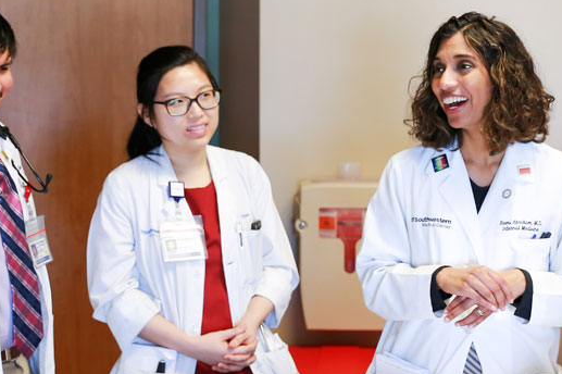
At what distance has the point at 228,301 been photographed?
2033 millimetres

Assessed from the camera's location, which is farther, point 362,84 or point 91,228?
point 362,84

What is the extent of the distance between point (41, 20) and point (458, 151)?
1.86m

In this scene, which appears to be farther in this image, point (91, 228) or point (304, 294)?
point (304, 294)

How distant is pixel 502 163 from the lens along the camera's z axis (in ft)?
6.19

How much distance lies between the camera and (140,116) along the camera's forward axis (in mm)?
2108

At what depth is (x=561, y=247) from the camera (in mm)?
1836

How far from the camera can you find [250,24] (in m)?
3.01

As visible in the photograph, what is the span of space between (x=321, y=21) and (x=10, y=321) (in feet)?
5.14

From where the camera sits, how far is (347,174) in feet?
9.49

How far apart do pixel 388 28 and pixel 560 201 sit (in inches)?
49.9

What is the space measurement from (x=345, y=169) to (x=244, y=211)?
2.83ft

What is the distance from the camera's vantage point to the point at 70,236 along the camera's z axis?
3185 mm

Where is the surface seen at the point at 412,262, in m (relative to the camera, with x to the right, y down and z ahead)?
(0.32, 0.18, 1.94)

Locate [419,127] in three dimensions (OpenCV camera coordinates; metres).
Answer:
(0.34, -0.15, 2.00)

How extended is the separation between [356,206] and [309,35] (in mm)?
654

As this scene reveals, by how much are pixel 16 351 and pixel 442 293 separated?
1.04 m

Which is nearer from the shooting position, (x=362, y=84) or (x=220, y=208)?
(x=220, y=208)

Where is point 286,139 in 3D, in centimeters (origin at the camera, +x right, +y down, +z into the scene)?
(2, -17, 296)

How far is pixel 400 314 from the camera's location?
6.02ft

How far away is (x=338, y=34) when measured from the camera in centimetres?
293
